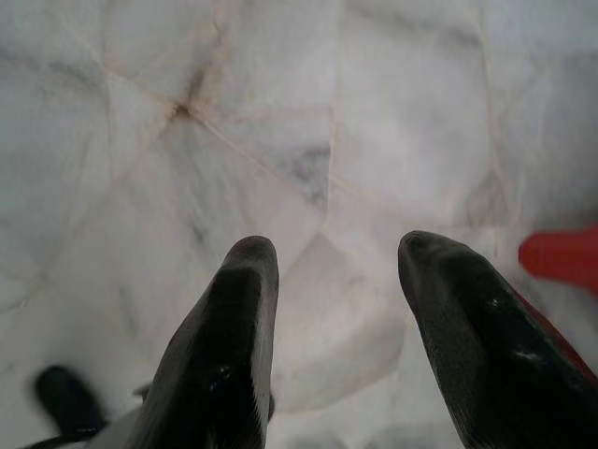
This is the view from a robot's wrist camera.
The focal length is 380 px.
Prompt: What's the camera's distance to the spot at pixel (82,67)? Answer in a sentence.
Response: The camera sees the spot at pixel (82,67) at a depth of 674 millimeters.

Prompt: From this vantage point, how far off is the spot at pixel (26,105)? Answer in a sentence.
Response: In camera coordinates, the spot at pixel (26,105) has a depth of 672 millimeters.

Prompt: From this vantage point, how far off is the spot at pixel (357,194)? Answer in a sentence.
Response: The distance between the camera and the spot at pixel (357,194) comes out to 681 millimeters.

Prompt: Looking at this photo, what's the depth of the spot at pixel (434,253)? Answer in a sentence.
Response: The estimated depth of the spot at pixel (434,253) from the camera is 81 millimeters.

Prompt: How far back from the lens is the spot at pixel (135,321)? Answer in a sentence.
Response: The estimated depth of the spot at pixel (135,321) from the camera is 669 millimeters.

